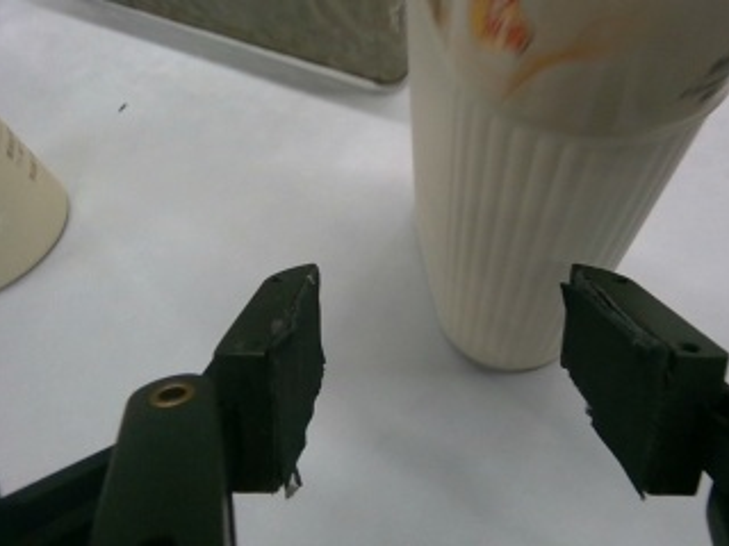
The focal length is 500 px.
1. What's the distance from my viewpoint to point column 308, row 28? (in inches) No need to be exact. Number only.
10
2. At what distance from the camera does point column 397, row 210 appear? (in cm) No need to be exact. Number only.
22
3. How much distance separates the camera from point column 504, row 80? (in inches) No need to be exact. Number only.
3
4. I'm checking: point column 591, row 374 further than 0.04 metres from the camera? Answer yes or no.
yes
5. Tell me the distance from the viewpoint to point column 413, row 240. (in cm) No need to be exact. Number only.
21
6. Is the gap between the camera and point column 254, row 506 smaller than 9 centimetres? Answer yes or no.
no
